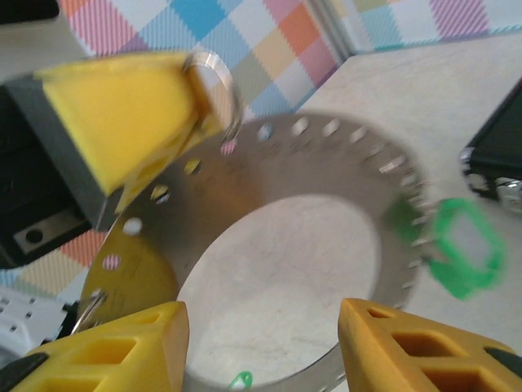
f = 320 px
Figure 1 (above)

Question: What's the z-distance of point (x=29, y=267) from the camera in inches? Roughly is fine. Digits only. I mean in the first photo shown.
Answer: 26

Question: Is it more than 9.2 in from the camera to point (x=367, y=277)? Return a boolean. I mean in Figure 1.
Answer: True

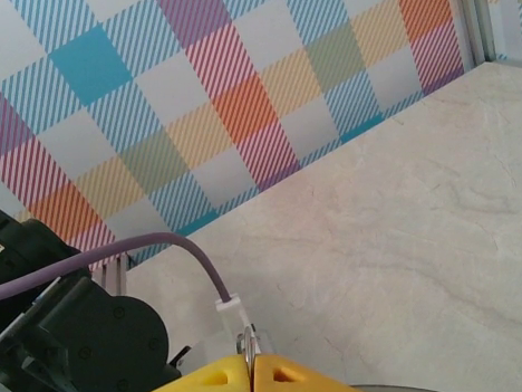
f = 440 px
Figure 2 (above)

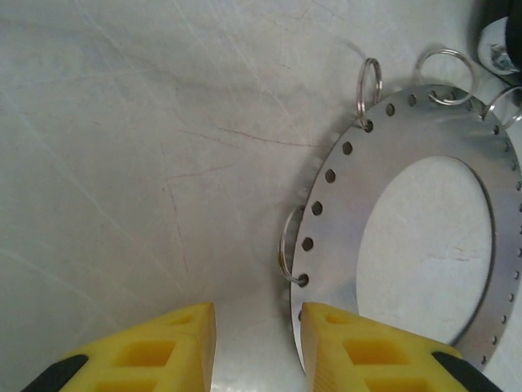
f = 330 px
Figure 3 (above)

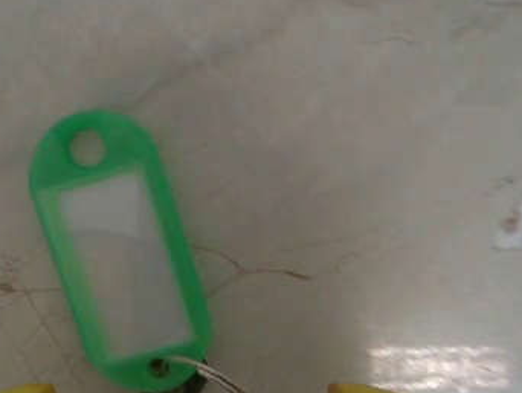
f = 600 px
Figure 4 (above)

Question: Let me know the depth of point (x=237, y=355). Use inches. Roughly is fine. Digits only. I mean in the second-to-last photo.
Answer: 4

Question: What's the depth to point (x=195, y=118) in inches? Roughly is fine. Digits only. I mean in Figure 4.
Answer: 4

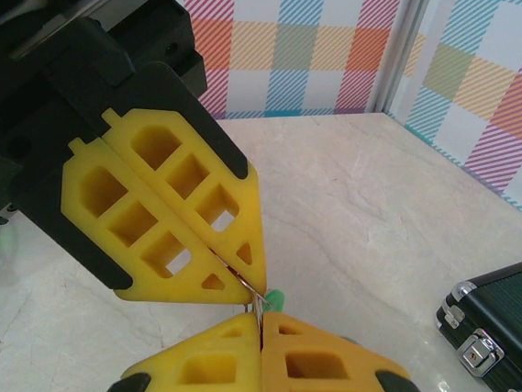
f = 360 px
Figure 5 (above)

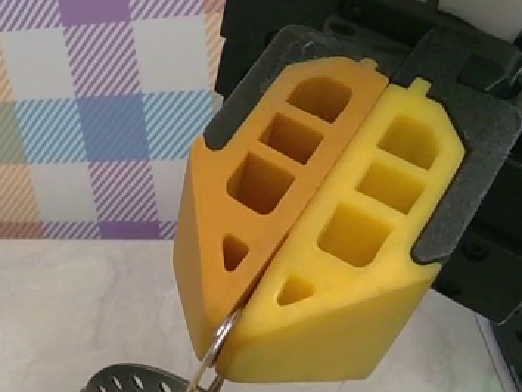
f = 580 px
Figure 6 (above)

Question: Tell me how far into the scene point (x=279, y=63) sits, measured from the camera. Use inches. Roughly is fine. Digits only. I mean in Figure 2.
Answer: 28

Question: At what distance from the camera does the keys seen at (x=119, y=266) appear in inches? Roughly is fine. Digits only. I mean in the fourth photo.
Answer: 4

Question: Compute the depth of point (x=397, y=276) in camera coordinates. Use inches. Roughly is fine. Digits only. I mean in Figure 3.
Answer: 5

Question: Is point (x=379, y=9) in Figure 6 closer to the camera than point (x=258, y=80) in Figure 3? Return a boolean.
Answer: False

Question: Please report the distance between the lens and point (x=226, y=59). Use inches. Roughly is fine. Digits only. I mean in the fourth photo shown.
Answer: 4

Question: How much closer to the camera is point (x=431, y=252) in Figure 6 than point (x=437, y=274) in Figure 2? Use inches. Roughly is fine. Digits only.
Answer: 13

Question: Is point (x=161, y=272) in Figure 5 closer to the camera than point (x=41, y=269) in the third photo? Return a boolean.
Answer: False

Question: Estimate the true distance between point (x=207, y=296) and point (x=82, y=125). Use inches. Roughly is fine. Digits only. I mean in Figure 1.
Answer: 18

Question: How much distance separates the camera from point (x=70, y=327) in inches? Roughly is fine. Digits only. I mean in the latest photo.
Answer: 21

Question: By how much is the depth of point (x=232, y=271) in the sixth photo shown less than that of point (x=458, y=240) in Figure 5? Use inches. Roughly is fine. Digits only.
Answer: 15

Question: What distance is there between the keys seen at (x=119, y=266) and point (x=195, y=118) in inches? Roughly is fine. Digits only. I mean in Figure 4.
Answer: 1

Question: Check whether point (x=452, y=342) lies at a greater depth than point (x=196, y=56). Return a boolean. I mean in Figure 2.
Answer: False

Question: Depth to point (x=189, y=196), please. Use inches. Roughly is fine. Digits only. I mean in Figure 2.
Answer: 30

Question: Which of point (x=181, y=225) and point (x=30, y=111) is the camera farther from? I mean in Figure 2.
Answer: point (x=181, y=225)

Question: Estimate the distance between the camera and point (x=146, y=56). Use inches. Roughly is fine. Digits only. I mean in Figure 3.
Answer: 3

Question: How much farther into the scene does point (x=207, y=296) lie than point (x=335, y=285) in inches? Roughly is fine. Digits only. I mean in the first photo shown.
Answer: 5

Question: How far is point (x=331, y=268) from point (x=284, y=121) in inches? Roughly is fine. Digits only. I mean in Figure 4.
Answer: 1

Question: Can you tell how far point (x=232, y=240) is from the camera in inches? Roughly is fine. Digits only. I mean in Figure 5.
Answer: 4

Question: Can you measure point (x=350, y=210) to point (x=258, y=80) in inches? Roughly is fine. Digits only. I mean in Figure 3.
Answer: 2

